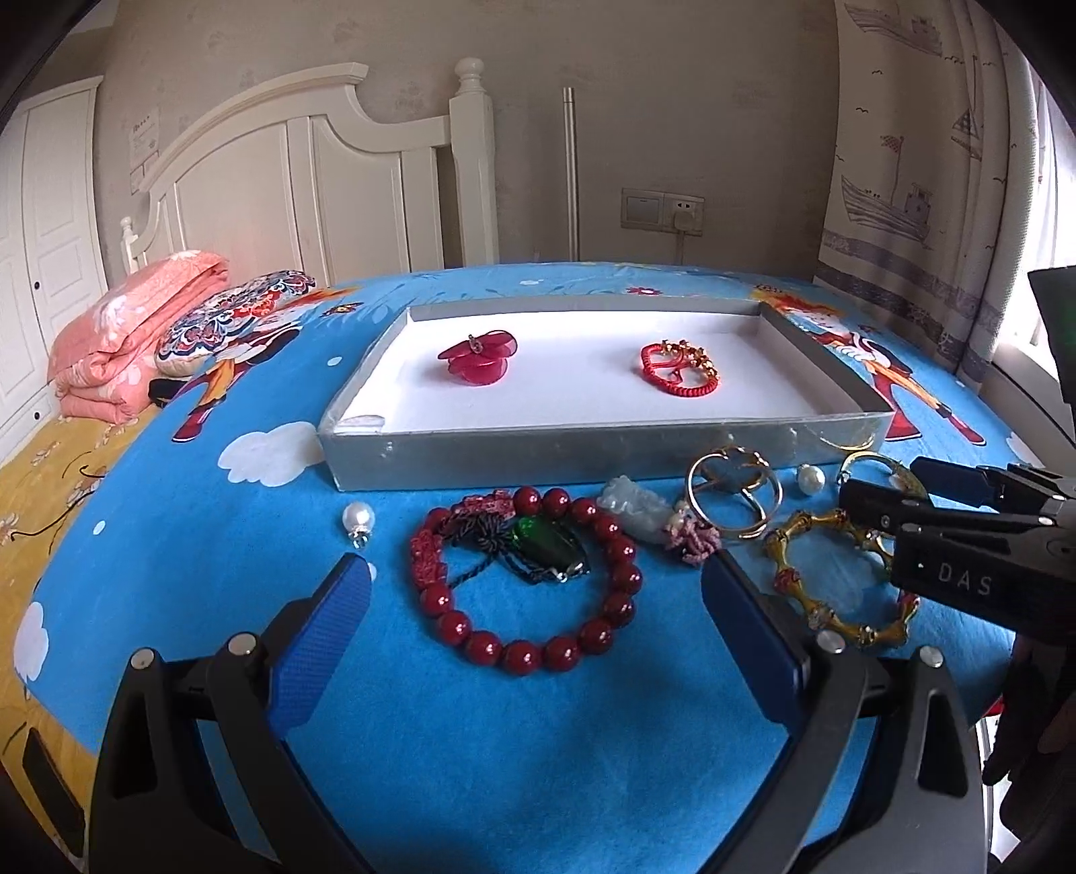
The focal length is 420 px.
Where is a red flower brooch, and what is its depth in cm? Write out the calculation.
Position in the image: (479, 359)
Edges: (455, 375), (514, 339)
Size in pixels = √((514 - 455)² + (375 - 339)²) = 69 px
Actual size ≈ 4.2 cm
Distance = focal length · actual size / size in pixels = 420 · 4.2 / 69 = 25.6 cm
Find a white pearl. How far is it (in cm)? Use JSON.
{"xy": [808, 477], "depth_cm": 16.2}
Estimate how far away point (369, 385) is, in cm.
21.9
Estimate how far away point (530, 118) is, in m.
0.66
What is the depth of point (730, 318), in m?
0.30
